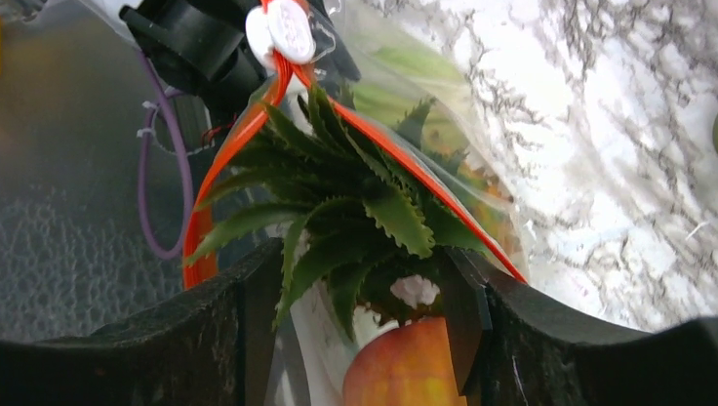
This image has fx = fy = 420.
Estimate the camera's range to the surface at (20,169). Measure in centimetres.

Its depth is about 50.5 centimetres.

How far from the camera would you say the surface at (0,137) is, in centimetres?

Approximately 52.7 centimetres.

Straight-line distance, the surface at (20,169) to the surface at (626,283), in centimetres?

Best guess: 64.1 centimetres.

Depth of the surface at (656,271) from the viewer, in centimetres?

The depth is 33.0 centimetres.

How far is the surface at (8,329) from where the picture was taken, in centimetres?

I'd estimate 44.2 centimetres.

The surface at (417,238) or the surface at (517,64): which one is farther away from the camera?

The surface at (517,64), by depth.

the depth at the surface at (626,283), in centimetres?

That's 33.3 centimetres.

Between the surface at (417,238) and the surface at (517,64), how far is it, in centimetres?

Estimated: 36.0 centimetres.

